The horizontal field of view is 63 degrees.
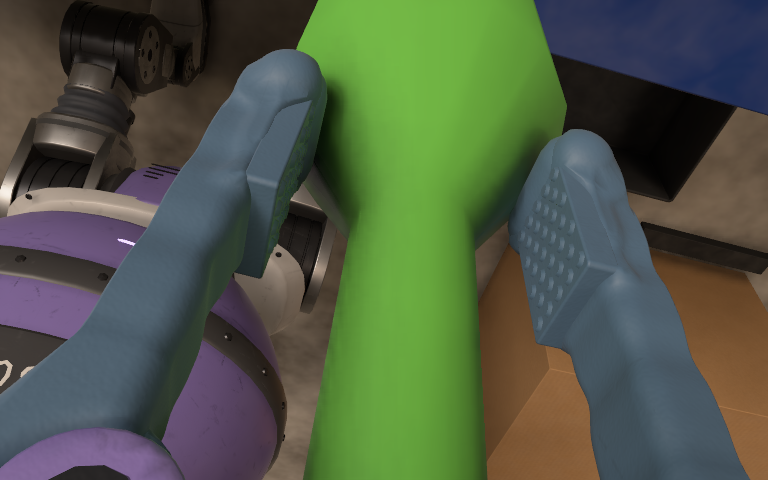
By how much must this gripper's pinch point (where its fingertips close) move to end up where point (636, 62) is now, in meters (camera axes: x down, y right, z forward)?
(-0.100, 0.159, 0.282)

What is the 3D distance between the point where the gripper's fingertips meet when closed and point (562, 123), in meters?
0.037

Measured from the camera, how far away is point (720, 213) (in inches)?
59.86

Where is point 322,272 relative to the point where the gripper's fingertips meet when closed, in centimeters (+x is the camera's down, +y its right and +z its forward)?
(6.5, -9.6, 76.1)

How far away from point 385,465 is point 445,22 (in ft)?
0.297

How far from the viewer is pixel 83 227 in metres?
0.580

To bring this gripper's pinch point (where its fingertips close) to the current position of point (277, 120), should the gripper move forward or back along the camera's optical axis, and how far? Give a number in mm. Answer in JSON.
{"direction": "back", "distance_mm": 25}

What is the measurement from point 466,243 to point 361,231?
0.018m

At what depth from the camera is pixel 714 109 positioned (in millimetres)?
1214

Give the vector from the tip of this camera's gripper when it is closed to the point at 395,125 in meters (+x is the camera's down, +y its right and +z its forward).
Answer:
(-0.004, -0.006, -0.015)

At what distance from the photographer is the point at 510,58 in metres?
0.130

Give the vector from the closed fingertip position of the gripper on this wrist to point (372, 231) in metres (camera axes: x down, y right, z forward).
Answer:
(0.017, -0.010, -0.027)

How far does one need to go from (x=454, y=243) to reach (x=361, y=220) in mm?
18

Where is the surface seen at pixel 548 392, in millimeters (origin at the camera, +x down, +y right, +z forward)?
(300, 324, 1234)

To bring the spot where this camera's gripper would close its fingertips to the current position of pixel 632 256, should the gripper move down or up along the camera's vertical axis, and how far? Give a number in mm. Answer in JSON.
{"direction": "down", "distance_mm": 21}

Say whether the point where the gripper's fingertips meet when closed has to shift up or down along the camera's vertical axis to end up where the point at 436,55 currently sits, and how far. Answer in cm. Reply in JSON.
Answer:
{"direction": "up", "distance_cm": 1.8}

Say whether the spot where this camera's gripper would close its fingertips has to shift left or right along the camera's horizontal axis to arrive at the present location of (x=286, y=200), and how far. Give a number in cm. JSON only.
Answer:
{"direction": "left", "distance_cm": 2.6}

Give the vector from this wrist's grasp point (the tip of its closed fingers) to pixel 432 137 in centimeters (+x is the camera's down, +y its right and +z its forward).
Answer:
(-0.1, 0.1, -1.6)

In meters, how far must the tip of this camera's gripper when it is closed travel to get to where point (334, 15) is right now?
0.036

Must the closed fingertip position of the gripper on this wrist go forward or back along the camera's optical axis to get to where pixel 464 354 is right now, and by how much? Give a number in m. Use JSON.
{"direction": "back", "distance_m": 0.046}
